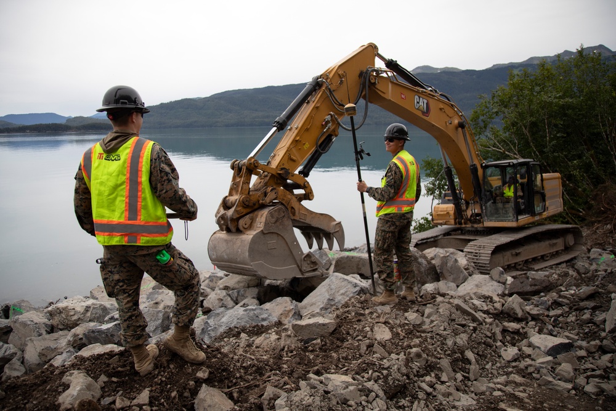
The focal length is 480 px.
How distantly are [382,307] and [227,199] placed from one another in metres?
2.23

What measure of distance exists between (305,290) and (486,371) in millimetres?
3019

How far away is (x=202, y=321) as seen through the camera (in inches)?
202

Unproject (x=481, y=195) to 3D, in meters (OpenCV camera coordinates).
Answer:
(3.29, -0.20, 9.12)

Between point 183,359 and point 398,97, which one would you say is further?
point 398,97

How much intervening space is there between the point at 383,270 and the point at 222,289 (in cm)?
269

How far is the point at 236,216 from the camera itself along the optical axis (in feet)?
18.5

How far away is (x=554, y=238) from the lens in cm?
983

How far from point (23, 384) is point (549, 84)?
1637 centimetres

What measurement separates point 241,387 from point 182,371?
451 mm

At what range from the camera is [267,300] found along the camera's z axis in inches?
261

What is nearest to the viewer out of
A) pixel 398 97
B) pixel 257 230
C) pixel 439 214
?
pixel 257 230

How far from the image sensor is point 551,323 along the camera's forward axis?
5090 millimetres

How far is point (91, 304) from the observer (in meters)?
6.02

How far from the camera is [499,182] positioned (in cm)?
925

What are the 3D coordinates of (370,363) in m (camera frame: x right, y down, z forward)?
(0.50, 1.27, 3.85)

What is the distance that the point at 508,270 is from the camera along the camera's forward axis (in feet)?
29.2

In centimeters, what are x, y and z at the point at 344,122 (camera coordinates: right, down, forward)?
(55, -128, 738)

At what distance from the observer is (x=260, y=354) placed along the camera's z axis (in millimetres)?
4020

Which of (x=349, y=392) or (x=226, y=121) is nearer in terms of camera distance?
(x=349, y=392)

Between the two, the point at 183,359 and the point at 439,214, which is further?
the point at 439,214

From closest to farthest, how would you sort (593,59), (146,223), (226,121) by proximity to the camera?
(146,223)
(593,59)
(226,121)

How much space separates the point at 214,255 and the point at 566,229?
784cm
